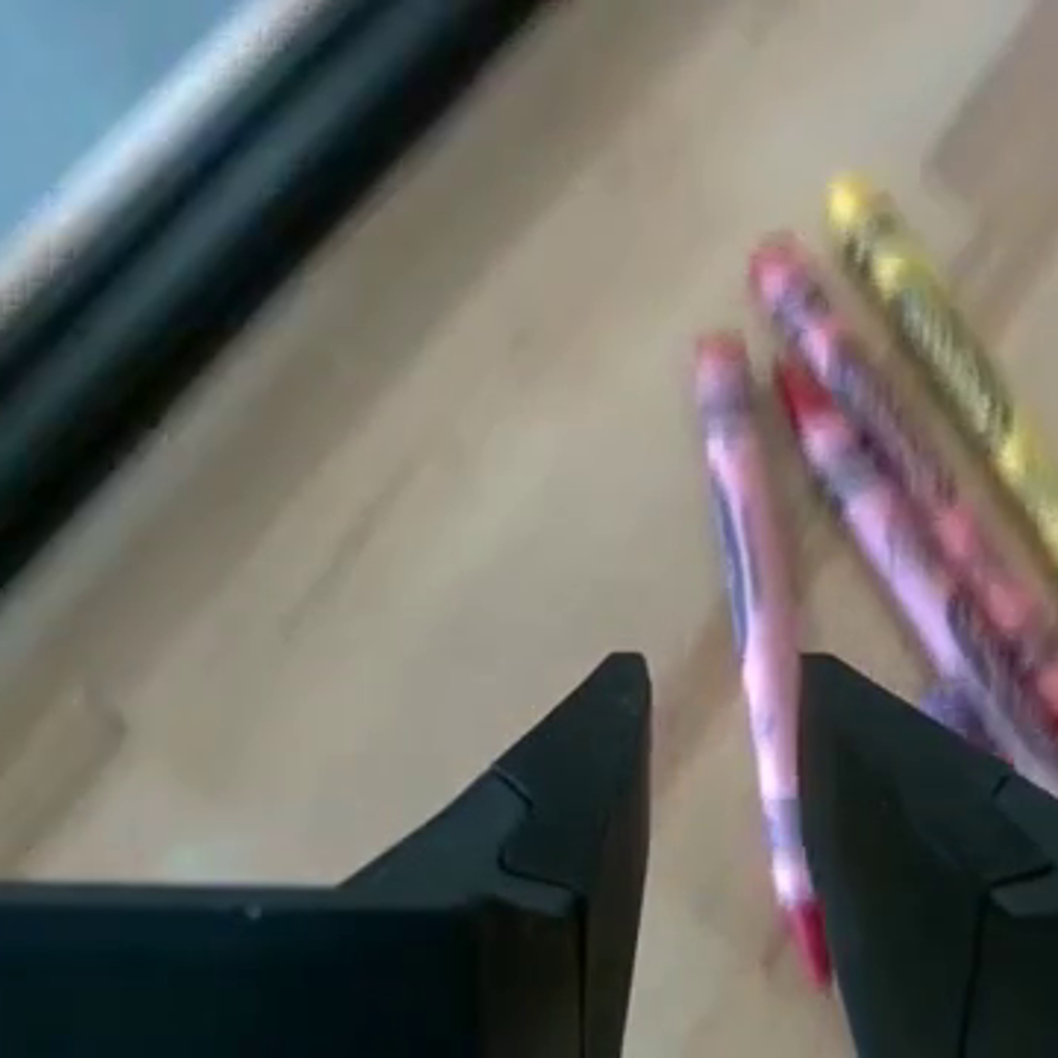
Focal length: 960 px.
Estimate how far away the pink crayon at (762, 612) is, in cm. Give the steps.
Physical size ≈ 9.3 cm
Edges: (720, 337), (820, 981)
Size in pixels = √((820 - 720)² + (981 - 337)²) = 652 px
Depth = focal length · physical size / size in pixels = 960 · 9.3 / 652 = 13.7 cm
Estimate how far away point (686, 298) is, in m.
0.154
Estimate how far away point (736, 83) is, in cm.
16.3
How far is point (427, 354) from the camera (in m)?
0.152
